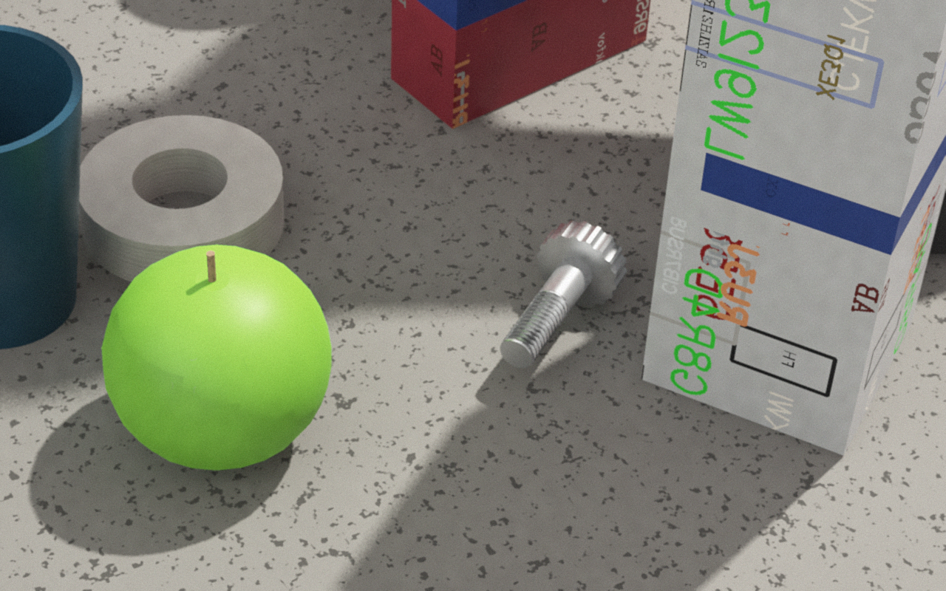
the bolt at (x=570, y=281) distance to camera: 65.3 cm
the surface at (x=916, y=188) depth from viewpoint: 57.1 cm
the surface at (x=145, y=380) z distance from camera: 57.7 cm
depth reading for the surface at (x=699, y=127): 57.5 cm
distance from the surface at (x=117, y=442) to the bolt at (x=570, y=281): 15.2 cm
